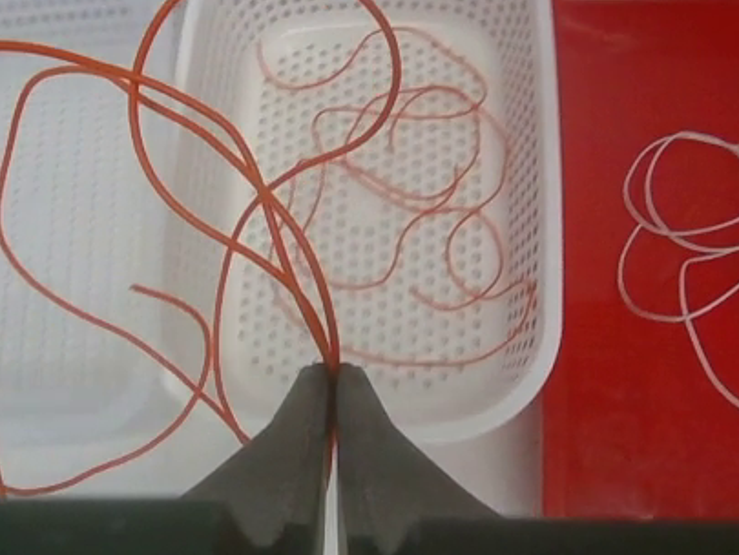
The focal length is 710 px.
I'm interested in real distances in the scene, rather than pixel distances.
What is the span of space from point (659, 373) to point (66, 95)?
0.486m

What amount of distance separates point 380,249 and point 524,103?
0.449ft

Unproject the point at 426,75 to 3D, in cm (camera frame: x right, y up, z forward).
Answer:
(4.2, 15.3, 54.9)

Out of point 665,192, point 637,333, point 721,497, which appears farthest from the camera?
point 665,192

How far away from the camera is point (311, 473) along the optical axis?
90 millimetres

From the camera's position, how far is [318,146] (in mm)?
534

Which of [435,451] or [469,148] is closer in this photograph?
[435,451]

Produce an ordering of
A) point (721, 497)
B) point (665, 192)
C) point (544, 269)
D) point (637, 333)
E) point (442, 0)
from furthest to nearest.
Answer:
point (442, 0), point (665, 192), point (637, 333), point (721, 497), point (544, 269)

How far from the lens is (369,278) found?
0.499 meters

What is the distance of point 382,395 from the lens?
1.546 ft

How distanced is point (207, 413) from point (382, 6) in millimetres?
332

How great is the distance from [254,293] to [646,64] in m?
0.335

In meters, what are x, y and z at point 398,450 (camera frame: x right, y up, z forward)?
(0.004, -0.024, 0.097)

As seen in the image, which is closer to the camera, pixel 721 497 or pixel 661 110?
pixel 721 497

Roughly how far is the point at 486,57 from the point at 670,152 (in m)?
0.150

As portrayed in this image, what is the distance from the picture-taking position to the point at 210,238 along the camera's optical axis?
49.4 centimetres

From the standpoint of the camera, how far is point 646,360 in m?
0.468

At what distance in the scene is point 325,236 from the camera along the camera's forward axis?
511 millimetres

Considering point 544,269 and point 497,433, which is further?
point 497,433

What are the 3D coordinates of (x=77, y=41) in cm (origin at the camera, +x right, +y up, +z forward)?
(-23.1, 18.6, 55.6)

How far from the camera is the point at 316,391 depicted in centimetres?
12.4

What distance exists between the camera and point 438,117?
53.5cm

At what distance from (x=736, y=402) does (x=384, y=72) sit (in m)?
0.335
